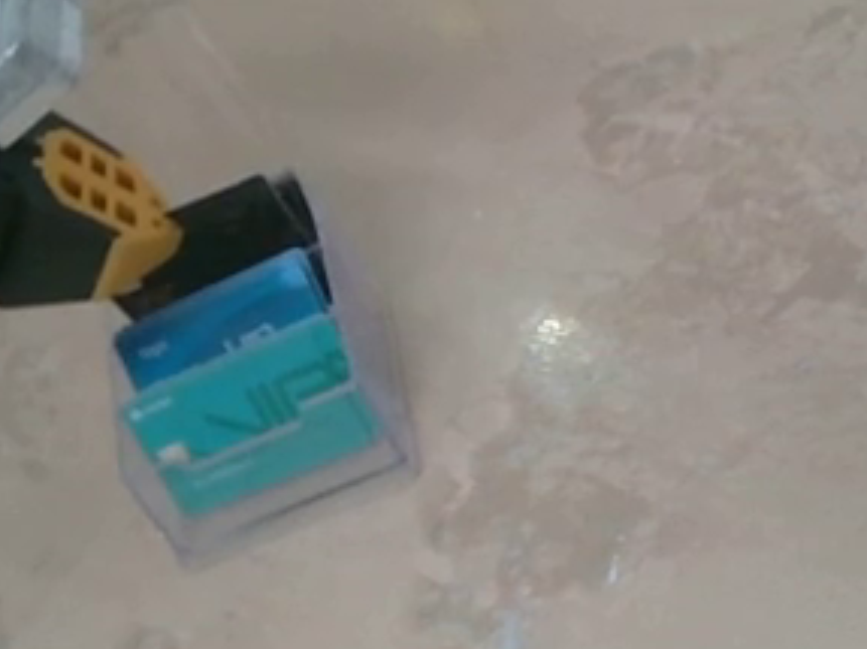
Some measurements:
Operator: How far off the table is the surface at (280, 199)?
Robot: 74 millimetres
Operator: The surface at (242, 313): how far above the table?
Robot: 58 millimetres
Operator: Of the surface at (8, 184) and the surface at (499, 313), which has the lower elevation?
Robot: The surface at (499, 313)
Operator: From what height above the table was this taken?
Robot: 359 millimetres
